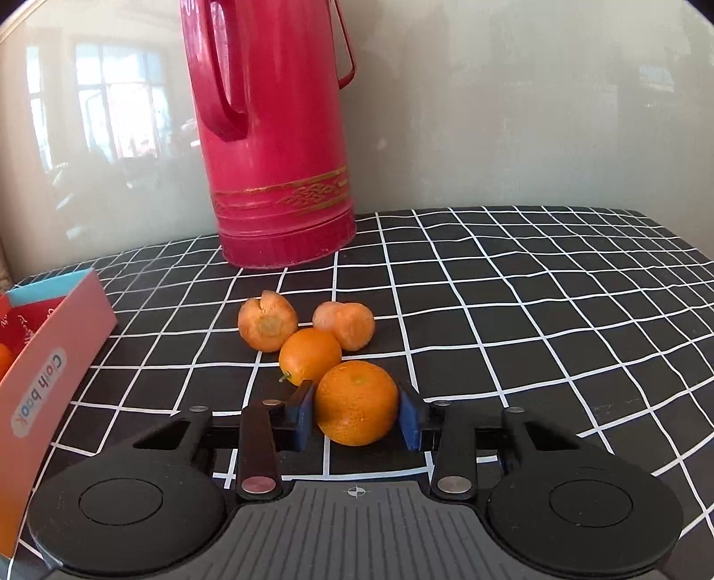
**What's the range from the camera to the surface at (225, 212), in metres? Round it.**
Roughly 0.28 m.

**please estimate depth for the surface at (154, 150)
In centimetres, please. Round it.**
Approximately 35 cm.

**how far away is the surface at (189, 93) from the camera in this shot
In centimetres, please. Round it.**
I'd say 32 cm.

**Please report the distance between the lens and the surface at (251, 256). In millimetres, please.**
Close to 296 mm.

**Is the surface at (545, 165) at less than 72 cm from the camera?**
yep

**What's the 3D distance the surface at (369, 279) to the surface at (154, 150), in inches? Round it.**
roughly 14 in

